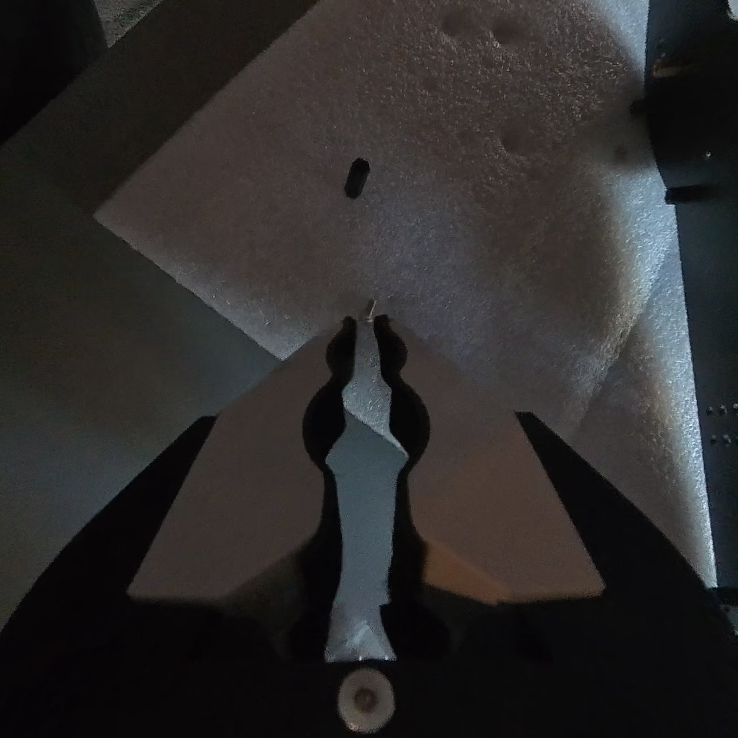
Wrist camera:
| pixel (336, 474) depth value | 16 cm |
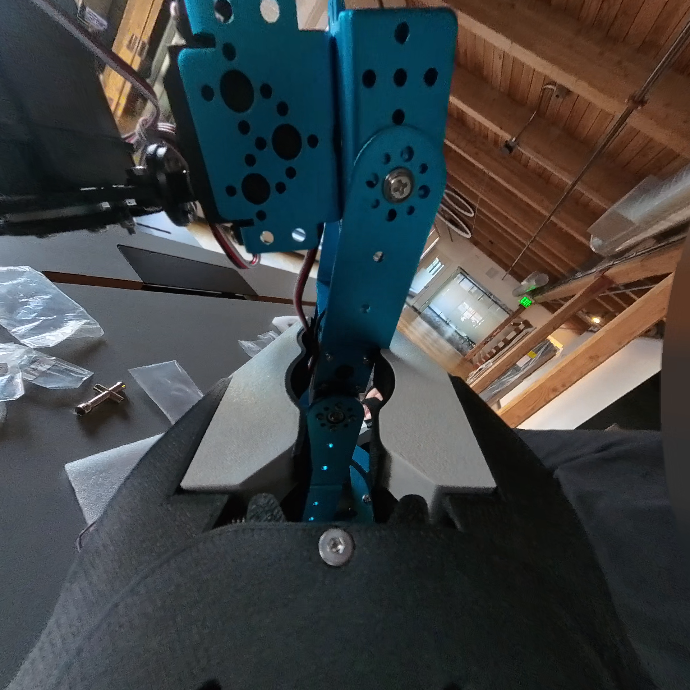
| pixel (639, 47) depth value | 212 cm |
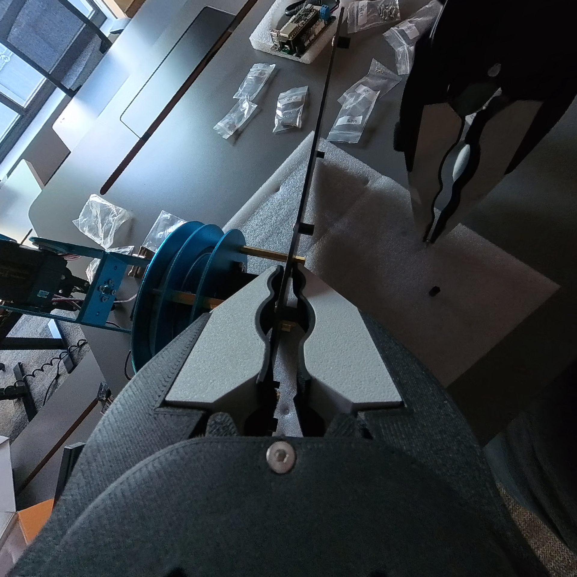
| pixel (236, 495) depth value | 5 cm |
